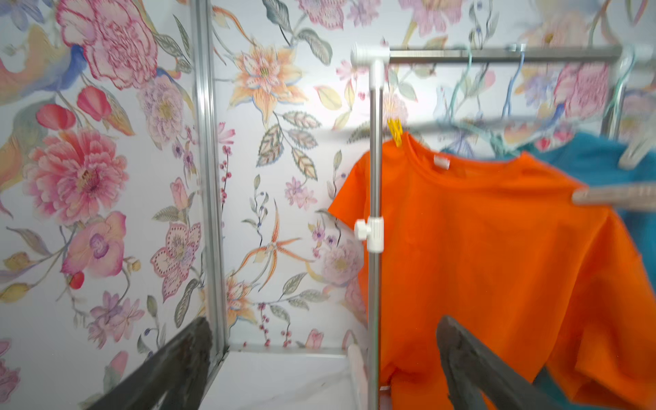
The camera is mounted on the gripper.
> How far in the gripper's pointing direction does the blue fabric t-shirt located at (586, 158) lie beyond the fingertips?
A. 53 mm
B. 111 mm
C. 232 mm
C.
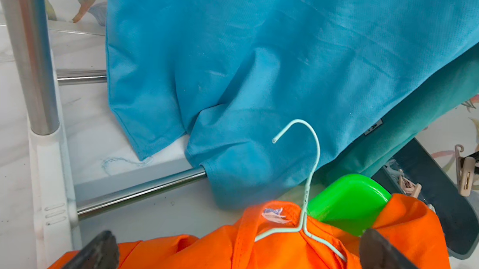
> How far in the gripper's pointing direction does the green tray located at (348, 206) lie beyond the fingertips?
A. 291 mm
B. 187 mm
B.
